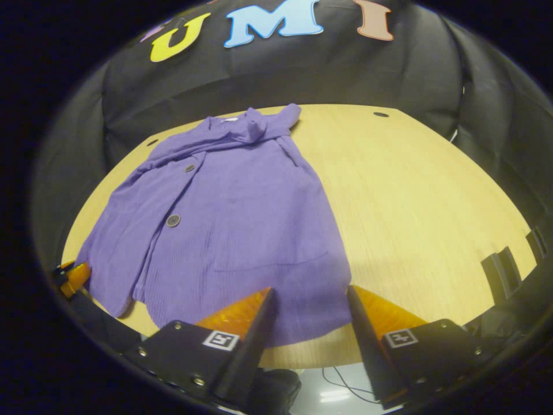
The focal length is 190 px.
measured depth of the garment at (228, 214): 22cm
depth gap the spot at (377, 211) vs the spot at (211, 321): 11cm
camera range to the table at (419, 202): 20cm
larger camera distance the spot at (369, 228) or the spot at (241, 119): The spot at (241, 119)
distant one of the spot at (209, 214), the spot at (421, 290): The spot at (209, 214)
